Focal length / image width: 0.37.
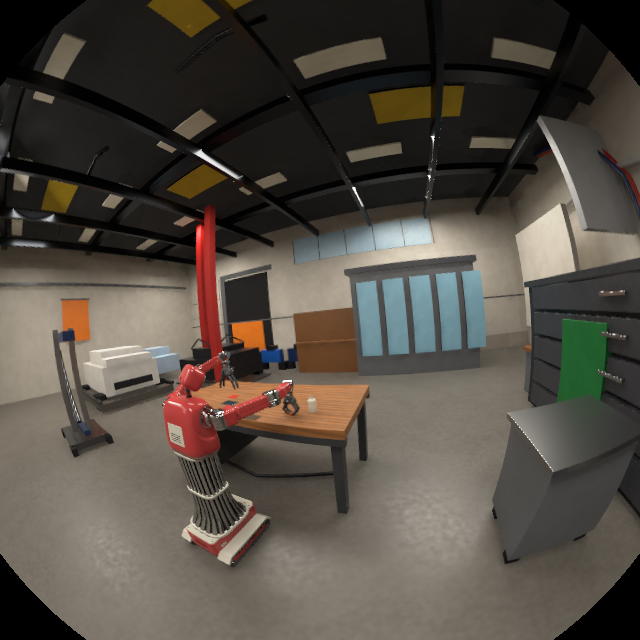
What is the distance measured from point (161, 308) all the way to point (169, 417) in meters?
10.02

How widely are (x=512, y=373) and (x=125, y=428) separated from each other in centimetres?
745.0

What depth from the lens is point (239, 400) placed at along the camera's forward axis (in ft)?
6.94

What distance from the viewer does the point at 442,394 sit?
11.992ft

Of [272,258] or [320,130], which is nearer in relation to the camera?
[320,130]

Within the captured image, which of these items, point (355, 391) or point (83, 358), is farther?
point (83, 358)

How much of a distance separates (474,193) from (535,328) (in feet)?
19.06

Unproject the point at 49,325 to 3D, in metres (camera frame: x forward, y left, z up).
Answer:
(4.113, 8.791, -0.179)

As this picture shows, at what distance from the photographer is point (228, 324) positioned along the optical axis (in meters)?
9.65

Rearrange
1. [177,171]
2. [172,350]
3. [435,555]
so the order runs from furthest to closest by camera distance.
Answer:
[172,350]
[177,171]
[435,555]

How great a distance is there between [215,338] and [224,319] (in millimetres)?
4964

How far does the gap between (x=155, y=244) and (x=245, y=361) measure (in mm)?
6191

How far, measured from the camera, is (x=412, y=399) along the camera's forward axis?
3.71 metres

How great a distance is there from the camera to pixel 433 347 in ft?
16.41

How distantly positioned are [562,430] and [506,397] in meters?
2.81

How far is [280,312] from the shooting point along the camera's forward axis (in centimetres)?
875.3

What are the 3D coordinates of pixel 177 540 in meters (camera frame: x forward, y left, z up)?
(1.020, 1.087, -1.682)

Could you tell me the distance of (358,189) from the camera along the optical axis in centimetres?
596.6

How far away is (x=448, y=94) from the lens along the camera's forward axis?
2206mm

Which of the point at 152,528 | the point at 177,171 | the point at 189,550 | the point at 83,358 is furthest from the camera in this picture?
the point at 83,358

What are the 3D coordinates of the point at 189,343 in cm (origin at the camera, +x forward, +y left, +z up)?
(1035.8, 632.6, -113.9)

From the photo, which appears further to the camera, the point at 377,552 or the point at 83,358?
the point at 83,358

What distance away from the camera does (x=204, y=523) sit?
3.402 ft
